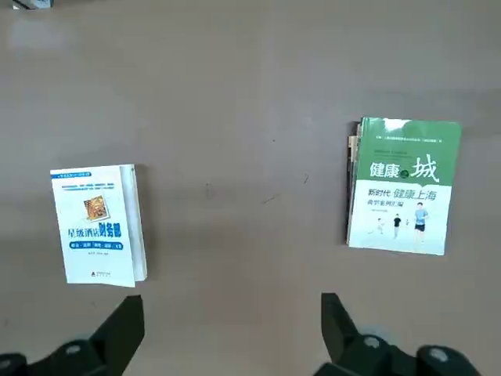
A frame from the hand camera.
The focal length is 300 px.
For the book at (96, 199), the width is 159 millimetres.
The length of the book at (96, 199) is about 233 millimetres.
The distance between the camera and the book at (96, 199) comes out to 586 millimetres.
